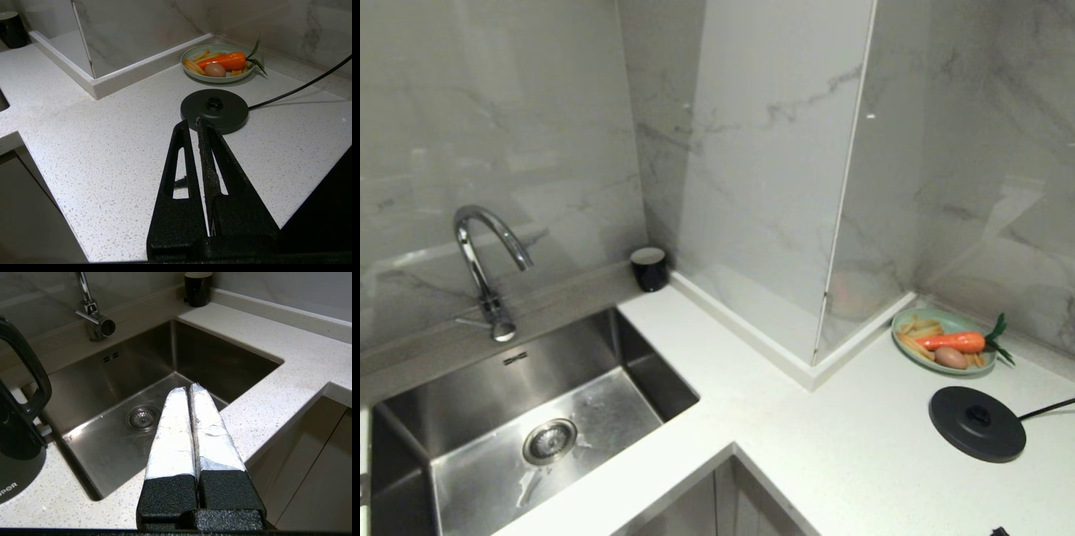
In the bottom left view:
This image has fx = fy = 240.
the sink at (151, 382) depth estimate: 85.7 centimetres
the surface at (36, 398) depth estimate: 34.9 centimetres
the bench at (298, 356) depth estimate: 56.3 centimetres
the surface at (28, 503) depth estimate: 33.4 centimetres
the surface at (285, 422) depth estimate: 41.8 centimetres
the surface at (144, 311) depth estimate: 78.0 centimetres
